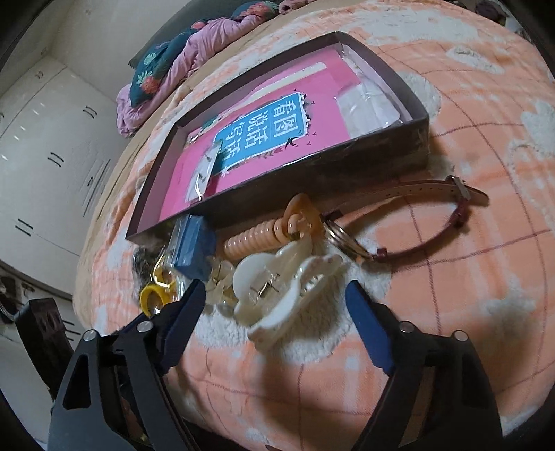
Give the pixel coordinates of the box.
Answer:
[312, 180]

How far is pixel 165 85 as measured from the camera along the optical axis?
1.080 metres

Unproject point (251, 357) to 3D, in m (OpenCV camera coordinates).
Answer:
(-0.016, 0.085, 0.121)

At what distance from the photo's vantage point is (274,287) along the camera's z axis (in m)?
0.103

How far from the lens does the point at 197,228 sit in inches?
5.70

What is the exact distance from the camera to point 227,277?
0.133 metres

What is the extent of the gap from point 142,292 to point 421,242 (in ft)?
0.809

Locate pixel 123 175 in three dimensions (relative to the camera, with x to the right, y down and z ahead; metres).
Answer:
(-0.626, -0.217, 0.691)

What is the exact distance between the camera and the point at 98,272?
0.371 metres

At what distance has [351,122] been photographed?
13.6 centimetres

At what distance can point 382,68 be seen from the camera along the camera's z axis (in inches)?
4.53

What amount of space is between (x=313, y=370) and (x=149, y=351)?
8.5 centimetres

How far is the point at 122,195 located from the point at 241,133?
14.15 inches

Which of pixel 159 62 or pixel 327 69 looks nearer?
pixel 327 69

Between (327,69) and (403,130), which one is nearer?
(403,130)

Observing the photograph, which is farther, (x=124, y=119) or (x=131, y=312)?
(x=124, y=119)

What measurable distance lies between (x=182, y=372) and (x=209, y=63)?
1319 mm

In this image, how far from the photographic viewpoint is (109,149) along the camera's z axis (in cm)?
183.1
